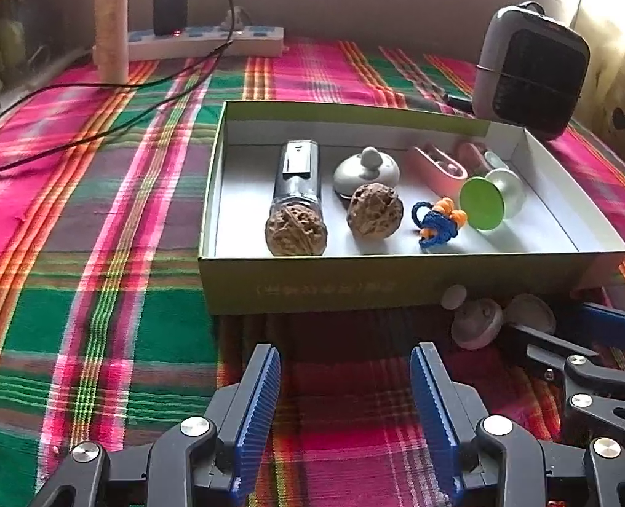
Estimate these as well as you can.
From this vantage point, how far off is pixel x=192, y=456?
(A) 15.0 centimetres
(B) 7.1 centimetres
(B)
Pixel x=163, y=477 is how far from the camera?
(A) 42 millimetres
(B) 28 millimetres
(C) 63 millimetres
(C)
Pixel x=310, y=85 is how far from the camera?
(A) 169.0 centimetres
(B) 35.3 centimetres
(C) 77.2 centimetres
(B)
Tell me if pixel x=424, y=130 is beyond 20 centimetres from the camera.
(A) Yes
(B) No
(A)
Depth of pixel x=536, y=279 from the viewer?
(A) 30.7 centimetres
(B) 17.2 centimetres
(B)
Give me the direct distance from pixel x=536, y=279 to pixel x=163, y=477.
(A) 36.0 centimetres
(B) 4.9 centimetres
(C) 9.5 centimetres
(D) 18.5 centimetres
(D)
